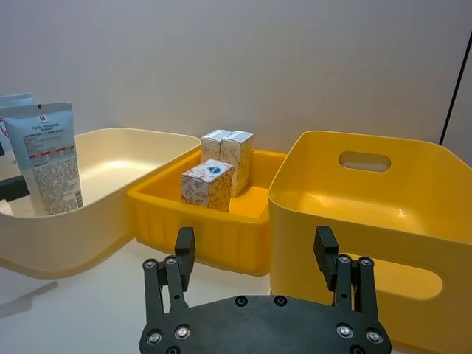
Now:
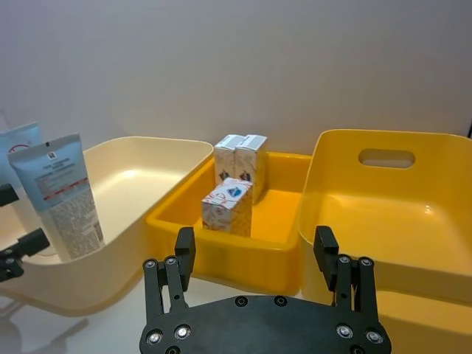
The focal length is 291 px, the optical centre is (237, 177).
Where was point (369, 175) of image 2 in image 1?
[348, 177]
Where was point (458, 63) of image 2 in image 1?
[430, 75]
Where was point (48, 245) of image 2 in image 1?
[27, 195]
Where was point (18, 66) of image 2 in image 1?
[21, 52]
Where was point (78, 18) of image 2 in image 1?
[85, 11]
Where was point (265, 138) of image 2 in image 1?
[250, 134]
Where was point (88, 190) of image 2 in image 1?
[74, 159]
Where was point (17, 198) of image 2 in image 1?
[3, 153]
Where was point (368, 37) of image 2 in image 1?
[351, 45]
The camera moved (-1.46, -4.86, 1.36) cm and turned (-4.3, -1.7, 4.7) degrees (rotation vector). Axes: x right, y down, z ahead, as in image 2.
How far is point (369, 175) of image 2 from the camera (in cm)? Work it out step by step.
Same point in image 1: (348, 177)
Lens distortion: small
With the camera's turn undone = (348, 177) rotated by (4.3, 1.7, -4.7) degrees = (357, 145)
Parallax in y = 145 - 175 = -30 px
Pixels from centre = 145 - 177 = -32 px
Depth = (focal length * move down - pixels from centre * move ahead) / parallax = (291 * (-4.86) - (-32) * 1.36) / (-30) = (-1414.26 - (-43.52)) / (-30) = -1370.74 / (-30) = 45.7 cm
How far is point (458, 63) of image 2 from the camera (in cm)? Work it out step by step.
Same point in image 1: (430, 75)
Lens distortion: small
With the camera's turn undone = (430, 75) rotated by (4.3, 1.7, -4.7) degrees = (439, 30)
Parallax in y = 30 - 63 = -33 px
Pixels from centre = 30 - 177 = -147 px
Depth = (focal length * move down - pixels from centre * move ahead) / parallax = (291 * (-4.86) - (-147) * 1.36) / (-33) = (-1414.26 - (-199.92)) / (-33) = -1214.34 / (-33) = 36.8 cm
